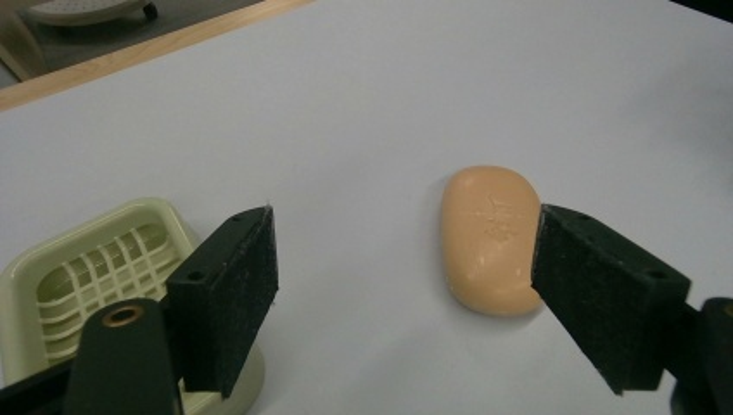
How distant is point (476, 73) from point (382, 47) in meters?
0.087

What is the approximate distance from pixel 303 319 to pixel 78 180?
18.9 cm

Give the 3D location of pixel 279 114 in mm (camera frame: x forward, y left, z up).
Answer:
(286, 67, 71)

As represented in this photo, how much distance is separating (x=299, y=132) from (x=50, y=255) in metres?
0.161

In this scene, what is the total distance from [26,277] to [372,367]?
172 millimetres

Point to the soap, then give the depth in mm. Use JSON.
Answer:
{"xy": [488, 239], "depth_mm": 191}

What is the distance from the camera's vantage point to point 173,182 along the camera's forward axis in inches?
9.83

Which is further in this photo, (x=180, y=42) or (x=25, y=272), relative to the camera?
(x=180, y=42)

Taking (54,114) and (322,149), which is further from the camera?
(54,114)

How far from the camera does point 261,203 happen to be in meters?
0.237

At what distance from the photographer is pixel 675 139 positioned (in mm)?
260

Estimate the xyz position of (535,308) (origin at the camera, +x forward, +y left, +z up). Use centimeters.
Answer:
(18.3, -8.2, -4.9)

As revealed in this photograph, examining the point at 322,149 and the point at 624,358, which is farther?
the point at 322,149

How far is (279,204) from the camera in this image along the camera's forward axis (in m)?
0.237

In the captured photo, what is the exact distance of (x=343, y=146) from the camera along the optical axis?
0.264 m

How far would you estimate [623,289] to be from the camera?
70mm

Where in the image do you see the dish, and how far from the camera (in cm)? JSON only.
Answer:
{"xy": [97, 267], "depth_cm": 19.6}

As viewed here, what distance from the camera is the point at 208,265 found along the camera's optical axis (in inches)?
2.80

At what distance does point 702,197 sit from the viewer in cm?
23.0
